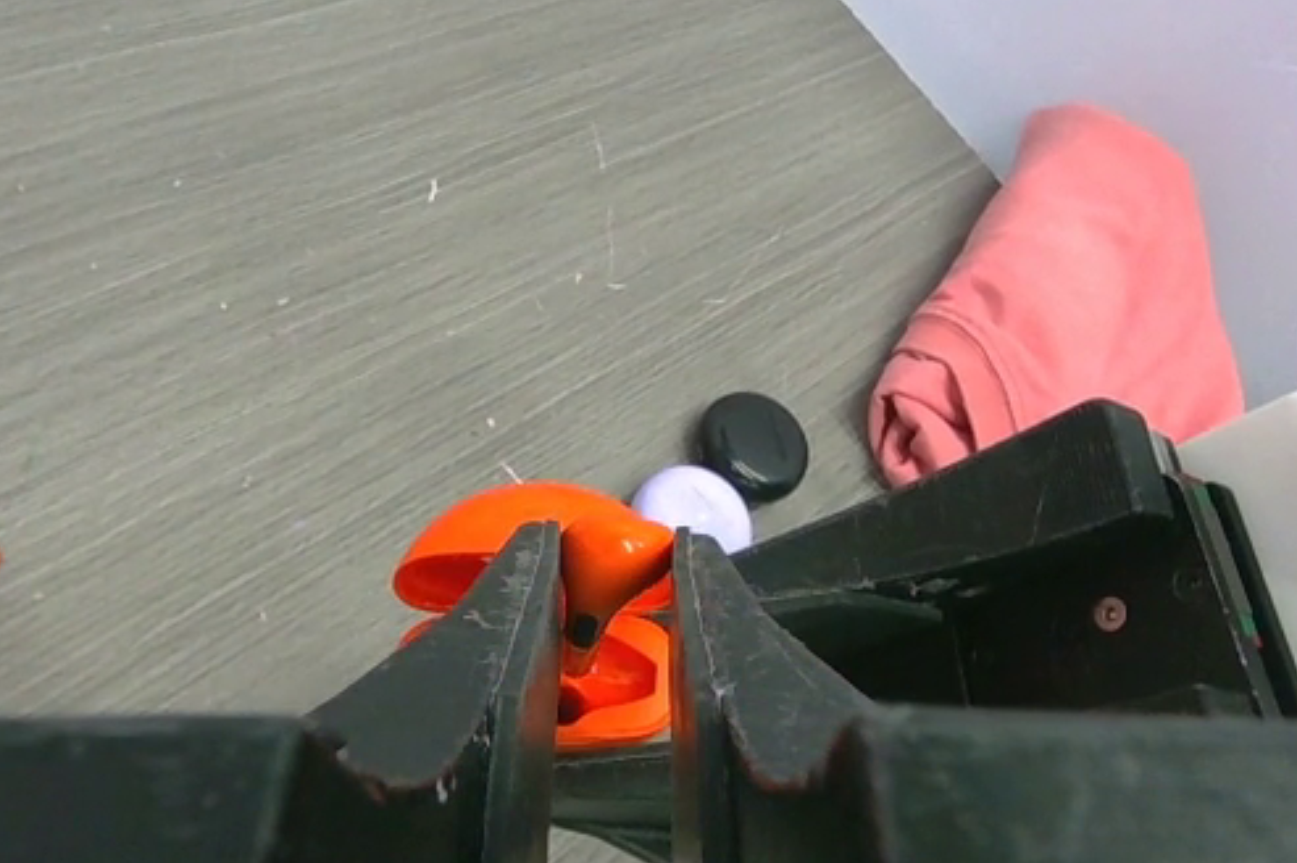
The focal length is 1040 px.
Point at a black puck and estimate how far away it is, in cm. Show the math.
Pixel: (753, 435)
Edge pixels: (706, 408), (800, 483)
Size in pixels = √((800 − 706)² + (483 − 408)²) = 120 px
True size ≈ 4.9 cm
Distance = focal length × true size ÷ size in pixels = 1040 × 4.9 ÷ 120 = 42.5 cm
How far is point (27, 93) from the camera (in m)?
0.390
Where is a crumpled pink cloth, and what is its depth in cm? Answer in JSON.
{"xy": [1069, 314], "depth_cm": 48.4}
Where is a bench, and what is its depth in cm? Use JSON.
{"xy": [306, 117], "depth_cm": 43.5}
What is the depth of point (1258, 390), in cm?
59.1
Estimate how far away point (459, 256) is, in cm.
43.2
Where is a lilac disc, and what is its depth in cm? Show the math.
Pixel: (693, 503)
Edge pixels: (646, 480), (750, 525)
Size in pixels = √((750 − 646)² + (525 − 480)²) = 113 px
True size ≈ 4.4 cm
Distance = focal length × true size ÷ size in pixels = 1040 × 4.4 ÷ 113 = 40.5 cm
